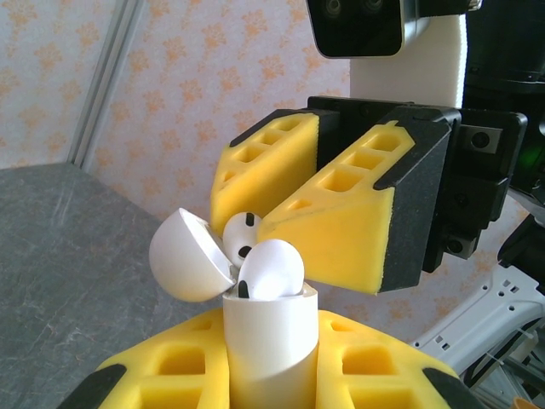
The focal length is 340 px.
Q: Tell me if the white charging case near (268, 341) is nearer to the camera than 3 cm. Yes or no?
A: no
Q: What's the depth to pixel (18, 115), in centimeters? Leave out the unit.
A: 64.2
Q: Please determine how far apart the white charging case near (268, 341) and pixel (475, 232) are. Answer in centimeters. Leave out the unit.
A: 11.3
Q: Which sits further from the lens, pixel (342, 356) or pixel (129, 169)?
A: pixel (129, 169)
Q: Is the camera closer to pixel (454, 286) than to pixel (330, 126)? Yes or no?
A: no
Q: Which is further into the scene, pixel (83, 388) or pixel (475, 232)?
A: pixel (475, 232)
